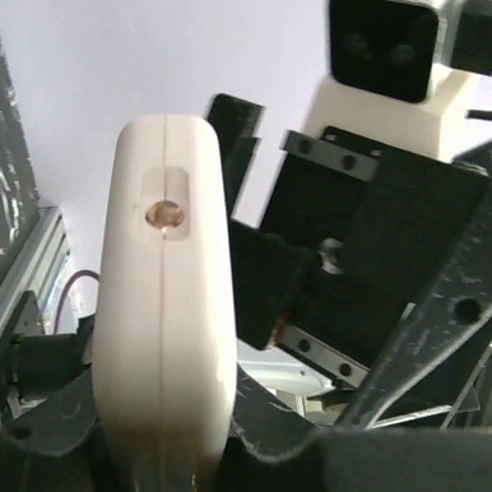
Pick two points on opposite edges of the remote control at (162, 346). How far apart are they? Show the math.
Actual span ≈ 1.7 cm
Edges: (93, 346), (236, 346)
Span in the image = 236 - 93 = 143 px
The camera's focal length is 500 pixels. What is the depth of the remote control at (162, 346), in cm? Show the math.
Depth = focal length × actual span / span in the image = 500 × 1.7 / 143 = 5.9 cm
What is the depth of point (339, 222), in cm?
20.8
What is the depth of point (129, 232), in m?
0.07
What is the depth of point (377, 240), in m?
0.19
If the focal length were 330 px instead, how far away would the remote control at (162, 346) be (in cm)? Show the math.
Depth = focal length × actual span / span in the image = 330 × 1.7 / 143 = 3.9 cm
